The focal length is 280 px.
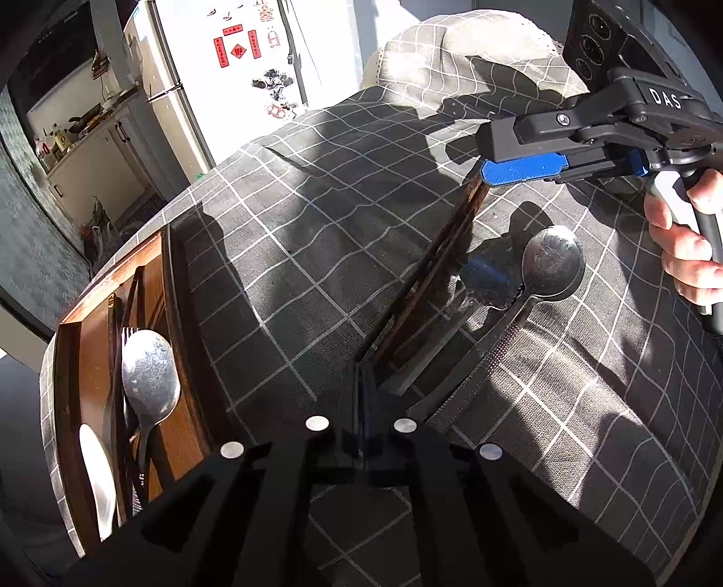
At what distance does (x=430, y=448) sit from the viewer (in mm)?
66

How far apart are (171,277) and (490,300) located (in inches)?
8.03

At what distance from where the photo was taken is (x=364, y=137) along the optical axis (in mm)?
267

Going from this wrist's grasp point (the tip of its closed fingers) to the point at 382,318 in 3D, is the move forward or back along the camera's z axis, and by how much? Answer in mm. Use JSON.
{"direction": "forward", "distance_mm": 20}

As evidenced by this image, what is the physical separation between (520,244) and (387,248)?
94mm

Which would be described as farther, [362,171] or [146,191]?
[146,191]

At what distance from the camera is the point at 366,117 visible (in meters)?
0.296

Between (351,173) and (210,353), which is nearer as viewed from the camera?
(210,353)

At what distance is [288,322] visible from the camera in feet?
0.515

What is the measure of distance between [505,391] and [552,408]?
0.100 ft

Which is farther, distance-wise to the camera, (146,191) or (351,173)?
(146,191)

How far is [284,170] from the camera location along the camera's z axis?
9.58 inches

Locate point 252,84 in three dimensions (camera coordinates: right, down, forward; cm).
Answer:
(-30.4, -61.0, 57.2)

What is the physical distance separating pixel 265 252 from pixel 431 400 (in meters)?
0.146

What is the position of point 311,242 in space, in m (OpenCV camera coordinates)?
(-0.033, -0.039, 0.189)

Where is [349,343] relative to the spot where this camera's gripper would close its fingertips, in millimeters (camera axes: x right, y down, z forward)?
(-5, -11, 15)

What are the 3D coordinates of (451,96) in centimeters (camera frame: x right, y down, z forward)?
(13.0, -28.3, 29.8)

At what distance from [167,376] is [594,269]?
28.8 centimetres

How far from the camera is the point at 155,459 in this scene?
0.350 feet

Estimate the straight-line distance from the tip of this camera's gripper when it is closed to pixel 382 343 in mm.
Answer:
21

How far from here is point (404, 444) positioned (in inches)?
2.78

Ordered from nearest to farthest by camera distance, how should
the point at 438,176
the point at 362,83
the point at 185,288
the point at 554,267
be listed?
the point at 554,267
the point at 185,288
the point at 438,176
the point at 362,83

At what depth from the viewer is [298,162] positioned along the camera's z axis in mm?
254

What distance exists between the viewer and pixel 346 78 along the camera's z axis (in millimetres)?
633

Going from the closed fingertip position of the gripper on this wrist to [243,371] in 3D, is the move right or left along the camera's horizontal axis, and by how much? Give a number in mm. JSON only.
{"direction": "left", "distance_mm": 65}

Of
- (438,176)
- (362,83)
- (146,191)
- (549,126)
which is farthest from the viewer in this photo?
(146,191)
